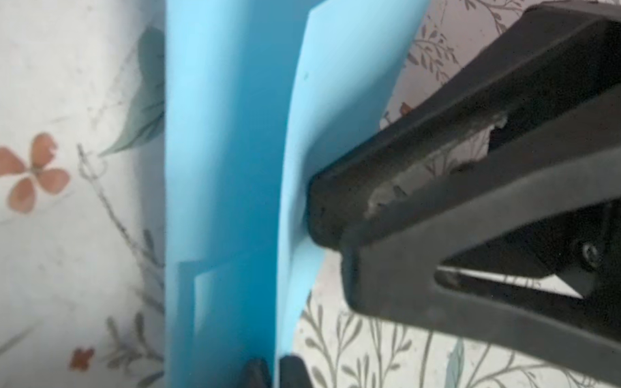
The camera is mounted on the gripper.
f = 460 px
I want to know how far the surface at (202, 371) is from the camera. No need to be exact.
The depth is 10 cm.
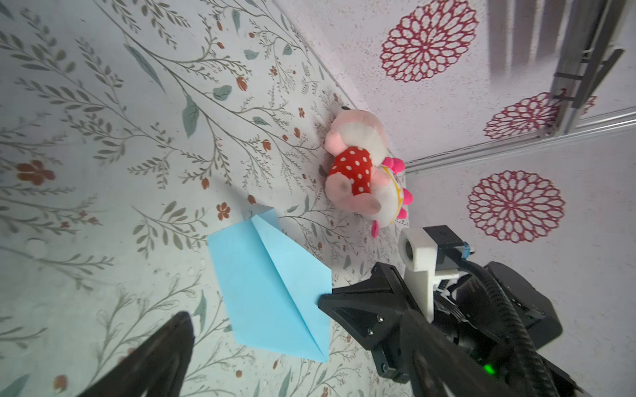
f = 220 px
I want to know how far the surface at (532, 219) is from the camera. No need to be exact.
The depth is 62 cm.
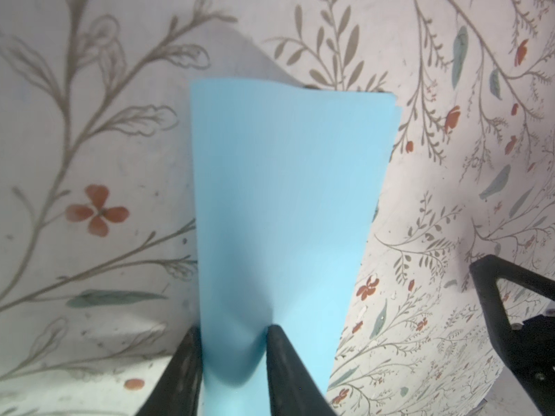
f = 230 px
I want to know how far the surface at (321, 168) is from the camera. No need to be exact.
The depth is 10 cm.
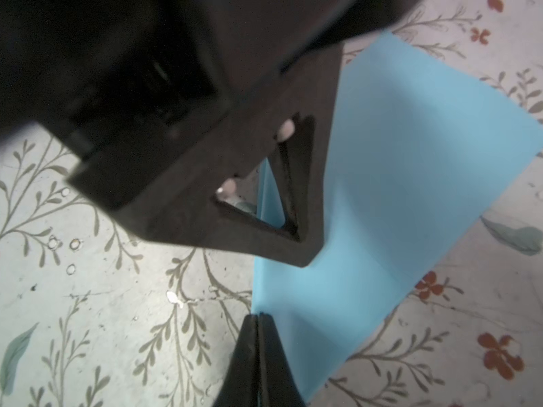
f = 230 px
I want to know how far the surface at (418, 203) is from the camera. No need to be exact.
The depth is 12 cm.
